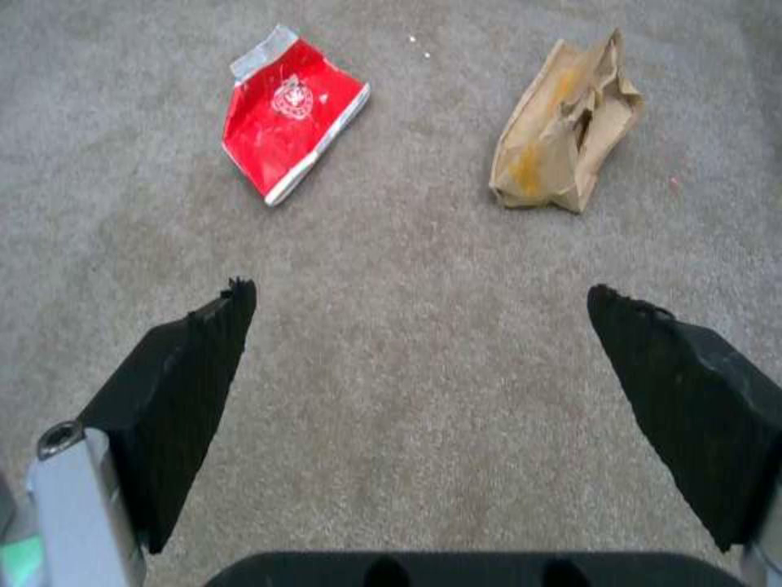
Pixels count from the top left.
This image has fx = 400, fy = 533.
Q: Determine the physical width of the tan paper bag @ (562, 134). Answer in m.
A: 0.098 meters.
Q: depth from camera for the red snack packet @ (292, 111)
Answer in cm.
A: 39.0 centimeters.
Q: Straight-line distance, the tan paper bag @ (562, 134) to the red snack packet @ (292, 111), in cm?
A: 25.2 centimeters.
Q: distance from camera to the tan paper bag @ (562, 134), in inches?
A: 13.4 inches.
